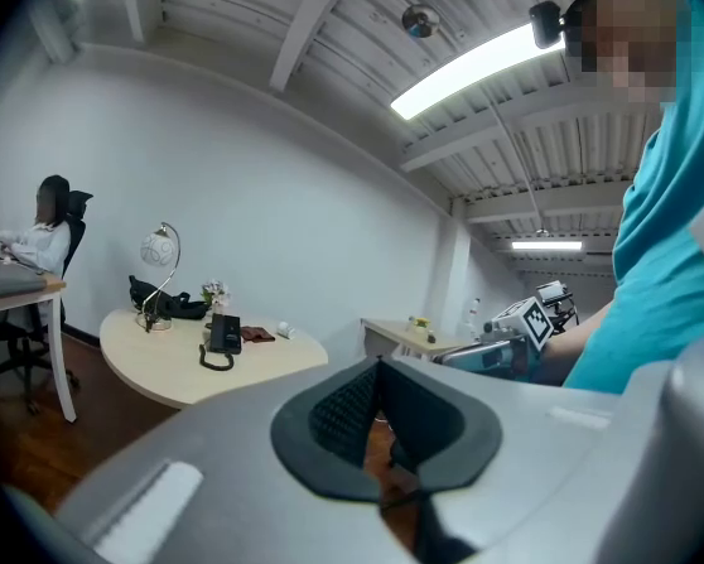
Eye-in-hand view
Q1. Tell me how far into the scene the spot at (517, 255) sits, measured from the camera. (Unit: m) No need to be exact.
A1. 4.3

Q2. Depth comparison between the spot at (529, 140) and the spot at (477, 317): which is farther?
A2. spot at (477, 317)

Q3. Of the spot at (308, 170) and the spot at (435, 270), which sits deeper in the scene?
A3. spot at (435, 270)

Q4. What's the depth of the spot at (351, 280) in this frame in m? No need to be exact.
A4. 2.1

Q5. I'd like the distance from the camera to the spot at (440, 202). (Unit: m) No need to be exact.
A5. 2.6

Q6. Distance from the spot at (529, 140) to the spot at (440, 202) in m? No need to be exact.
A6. 1.5

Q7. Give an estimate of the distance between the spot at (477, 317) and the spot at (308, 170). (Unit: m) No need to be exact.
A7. 4.4

